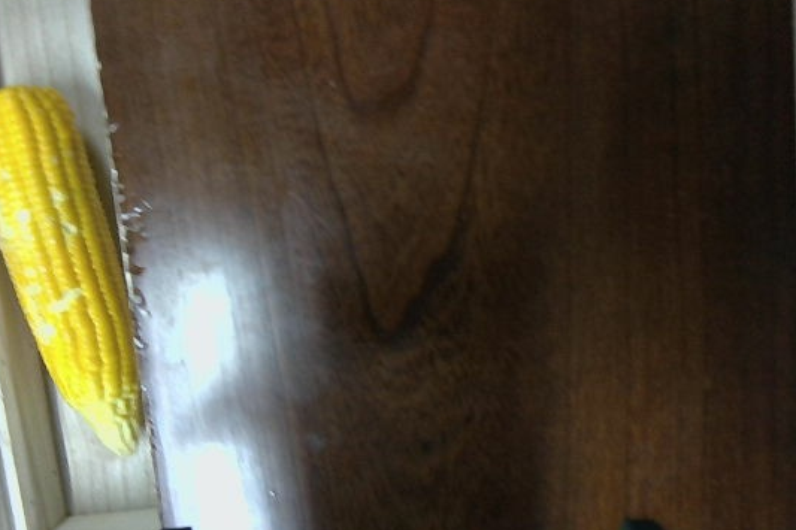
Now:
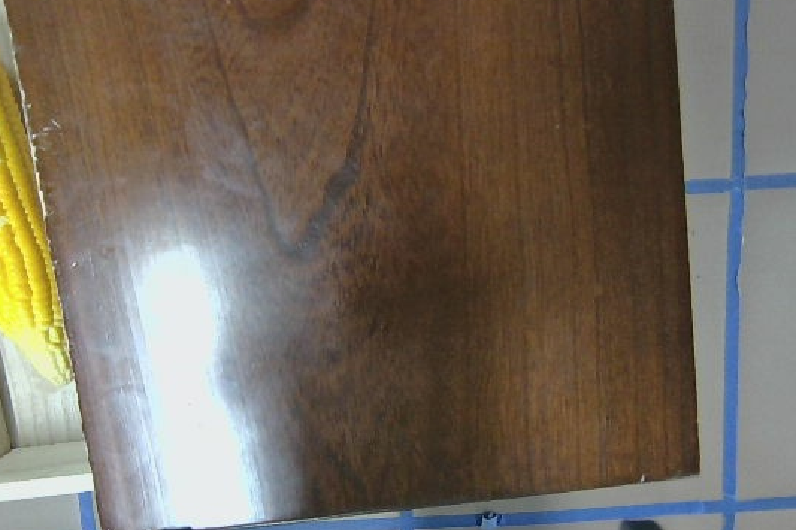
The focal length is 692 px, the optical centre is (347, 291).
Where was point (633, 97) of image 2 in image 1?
[748, 188]
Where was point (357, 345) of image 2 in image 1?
[453, 436]
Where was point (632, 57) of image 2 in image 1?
[747, 147]
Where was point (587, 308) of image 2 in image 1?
[694, 402]
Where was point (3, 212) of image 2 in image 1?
[77, 283]
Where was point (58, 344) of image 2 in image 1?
[126, 415]
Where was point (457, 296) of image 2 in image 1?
[559, 387]
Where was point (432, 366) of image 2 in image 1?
[531, 459]
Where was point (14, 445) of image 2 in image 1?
[69, 513]
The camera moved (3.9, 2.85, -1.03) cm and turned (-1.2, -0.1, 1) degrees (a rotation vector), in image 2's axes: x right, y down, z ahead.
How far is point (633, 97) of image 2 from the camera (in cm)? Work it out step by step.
Same point in image 1: (748, 188)
Lens distortion: small
Corrected for the turn = (748, 188) rotated by (1.2, 0.1, -1) degrees = (749, 166)
Disparity in x = 749 - 633 = 116 px
Pixels from centre = 749 - 347 = 402 px
Depth = (focal length * move right - pixels from centre * move ahead) / disparity = (692 * 3.9 - 402 * (-1.03)) / 116 = (2698.8 - (-414.06)) / 116 = 3112.86 / 116 = 26.8 cm
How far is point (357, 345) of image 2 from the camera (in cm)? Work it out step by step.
Same point in image 1: (453, 436)
Lens distortion: small
Corrected for the turn = (453, 436) rotated by (1.2, 0.1, -1) degrees = (456, 419)
Disparity in x = 456 - 357 = 99 px
Pixels from centre = 456 - 347 = 109 px
Depth = (focal length * move right - pixels from centre * move ahead) / disparity = (692 * 3.9 - 109 * (-1.03)) / 99 = (2698.8 - (-112.27)) / 99 = 2811.07 / 99 = 28.4 cm
